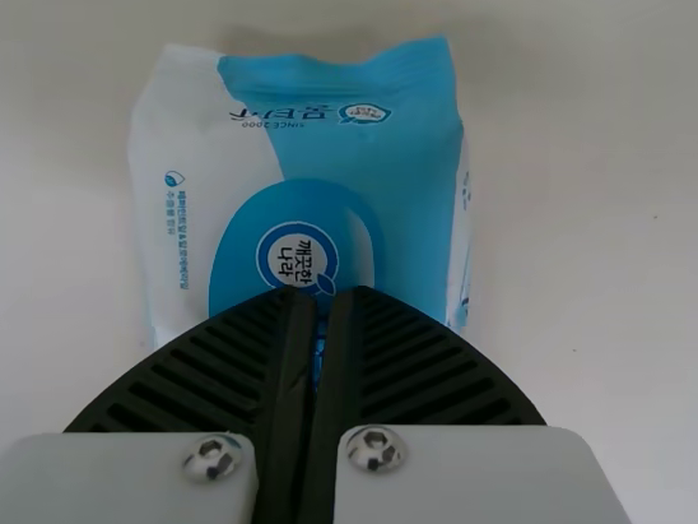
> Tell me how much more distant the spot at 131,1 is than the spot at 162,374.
approx. 5.0 cm
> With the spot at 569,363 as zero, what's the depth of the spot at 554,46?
approx. -2.4 cm
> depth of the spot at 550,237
approx. 15.6 cm
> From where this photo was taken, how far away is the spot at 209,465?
approx. 6.4 cm
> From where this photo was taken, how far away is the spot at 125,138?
approx. 15.2 cm
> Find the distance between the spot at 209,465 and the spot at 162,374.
approx. 3.4 cm
